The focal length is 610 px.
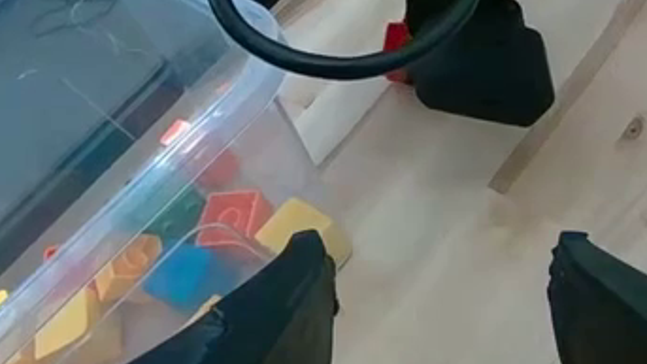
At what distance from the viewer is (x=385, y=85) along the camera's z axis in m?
0.383

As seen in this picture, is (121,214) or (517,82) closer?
(121,214)

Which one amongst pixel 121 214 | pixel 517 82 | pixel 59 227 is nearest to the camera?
pixel 121 214

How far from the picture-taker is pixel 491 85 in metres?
0.253

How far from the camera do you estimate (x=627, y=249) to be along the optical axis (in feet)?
0.901

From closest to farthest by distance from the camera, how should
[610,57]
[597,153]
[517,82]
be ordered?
[517,82] → [597,153] → [610,57]

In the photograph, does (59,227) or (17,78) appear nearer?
(17,78)

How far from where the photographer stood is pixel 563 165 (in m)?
0.309

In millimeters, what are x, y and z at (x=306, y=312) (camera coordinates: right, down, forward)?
(-2, 17, 81)

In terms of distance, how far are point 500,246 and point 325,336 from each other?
0.223 meters

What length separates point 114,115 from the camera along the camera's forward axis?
40.0cm

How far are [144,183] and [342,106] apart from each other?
21.0 centimetres

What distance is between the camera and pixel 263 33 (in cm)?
21.4

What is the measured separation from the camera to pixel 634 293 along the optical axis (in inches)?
3.02

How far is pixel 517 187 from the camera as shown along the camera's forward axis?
1.026ft

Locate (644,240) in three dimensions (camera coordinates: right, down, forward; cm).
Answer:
(15.1, 2.8, 27.4)

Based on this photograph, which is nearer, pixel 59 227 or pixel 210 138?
pixel 210 138

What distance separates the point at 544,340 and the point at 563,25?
19.5 centimetres

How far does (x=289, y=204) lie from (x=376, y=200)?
2.40 inches

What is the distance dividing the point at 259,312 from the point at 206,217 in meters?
0.193

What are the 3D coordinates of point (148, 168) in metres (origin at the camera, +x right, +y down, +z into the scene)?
(-0.054, -0.004, 0.196)

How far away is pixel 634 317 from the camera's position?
7.1cm

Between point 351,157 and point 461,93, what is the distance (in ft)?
0.383
